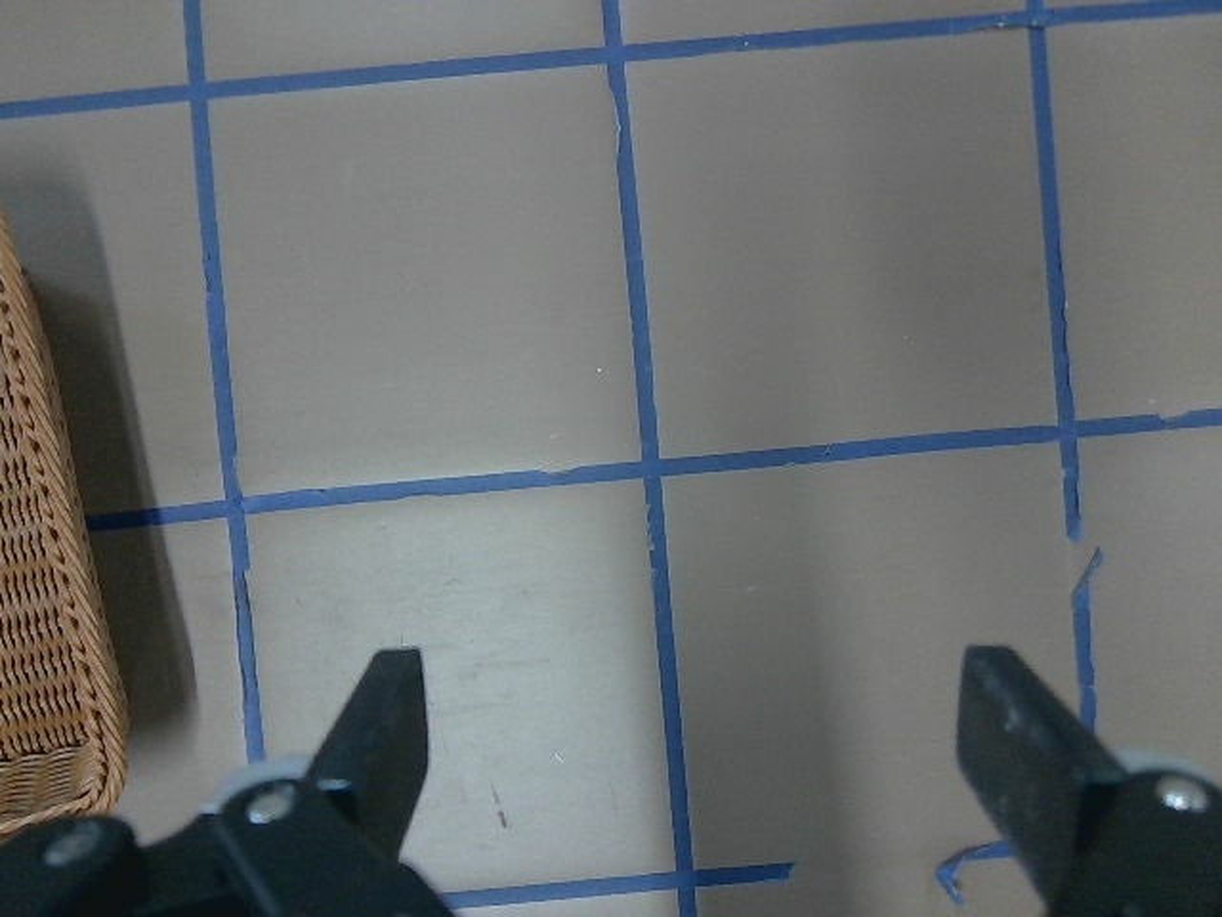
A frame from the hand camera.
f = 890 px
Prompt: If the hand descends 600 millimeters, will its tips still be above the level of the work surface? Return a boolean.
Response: False.

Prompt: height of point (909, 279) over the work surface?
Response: 0 millimeters.

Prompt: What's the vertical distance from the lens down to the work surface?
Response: 514 millimeters.

